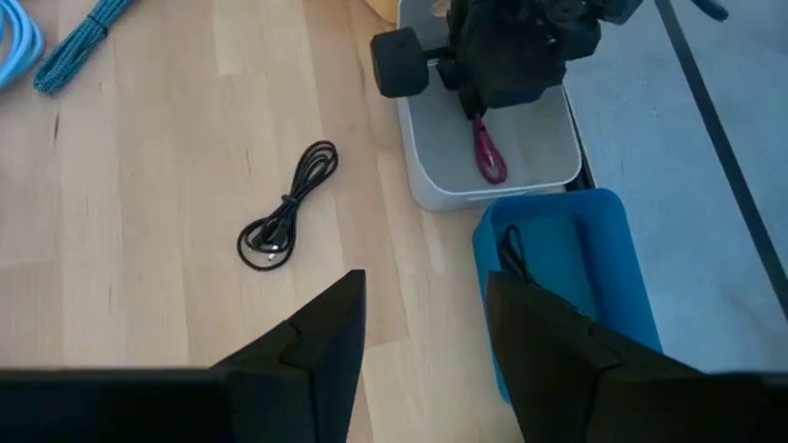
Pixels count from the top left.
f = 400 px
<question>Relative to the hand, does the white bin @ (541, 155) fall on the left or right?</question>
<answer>Right.</answer>
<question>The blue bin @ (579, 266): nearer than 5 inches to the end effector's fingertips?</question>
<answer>No.</answer>
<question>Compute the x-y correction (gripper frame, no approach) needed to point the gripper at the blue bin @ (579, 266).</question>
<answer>0.175 meters to the right and 0.127 meters down.</answer>
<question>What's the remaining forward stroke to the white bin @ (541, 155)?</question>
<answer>0.295 meters.</answer>
